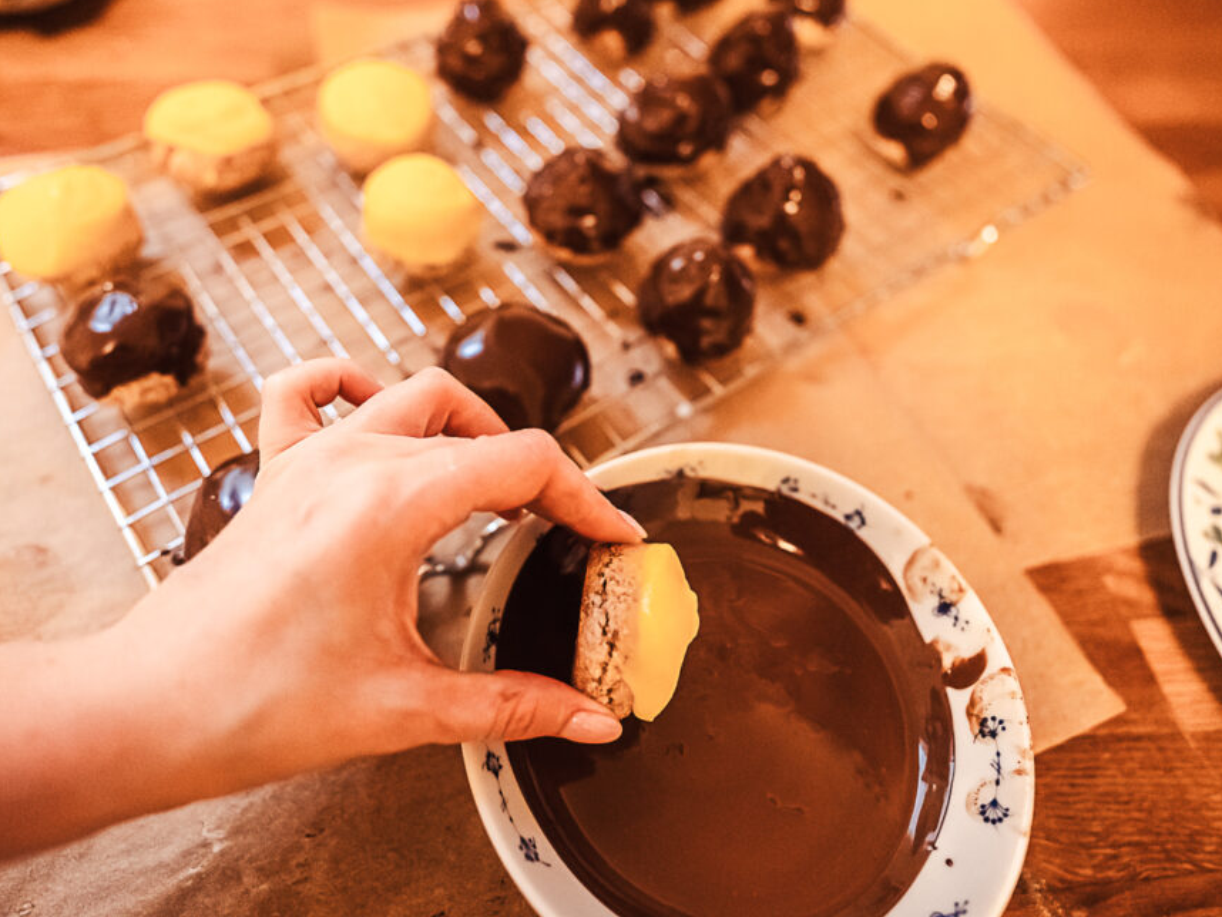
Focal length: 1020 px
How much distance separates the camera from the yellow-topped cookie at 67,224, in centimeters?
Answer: 34.0cm
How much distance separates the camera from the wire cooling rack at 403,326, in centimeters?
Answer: 36.2cm
